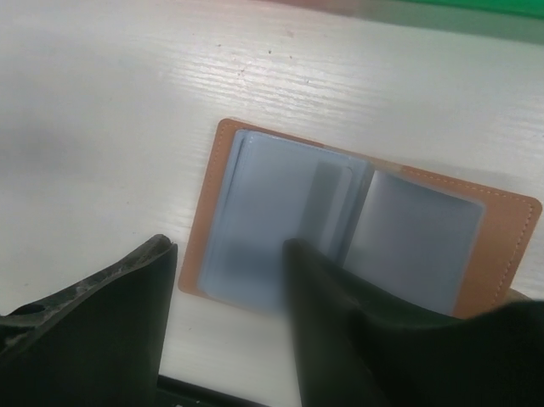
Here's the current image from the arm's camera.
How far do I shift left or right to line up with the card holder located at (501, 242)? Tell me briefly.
Should be 141 mm right.
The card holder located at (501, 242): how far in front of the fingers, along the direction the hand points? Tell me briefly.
23 mm ahead.
